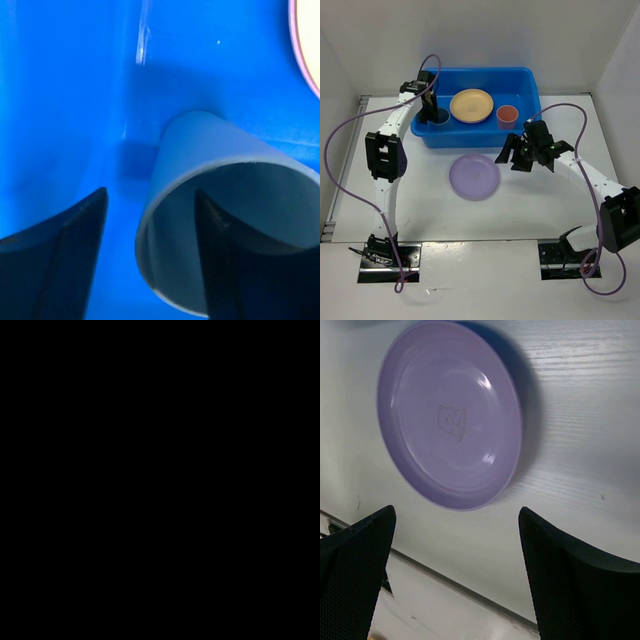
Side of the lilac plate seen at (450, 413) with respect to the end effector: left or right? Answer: Left.
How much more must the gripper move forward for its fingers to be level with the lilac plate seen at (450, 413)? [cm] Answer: About 16.0cm.
